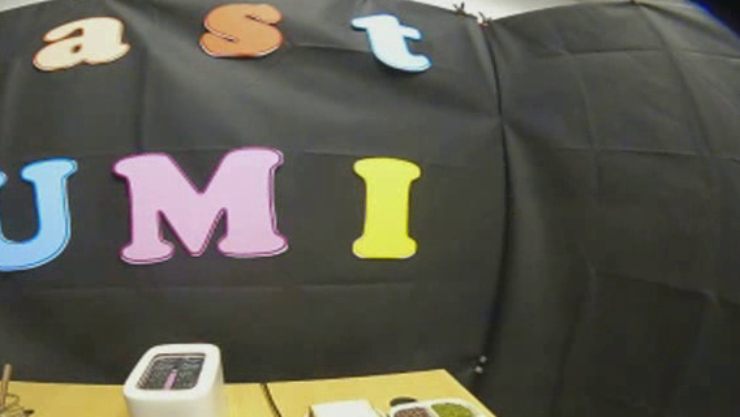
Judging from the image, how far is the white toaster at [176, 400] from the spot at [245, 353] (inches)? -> 15.6in
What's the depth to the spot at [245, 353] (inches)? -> 30.2in
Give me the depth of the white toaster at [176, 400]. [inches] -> 15.1in
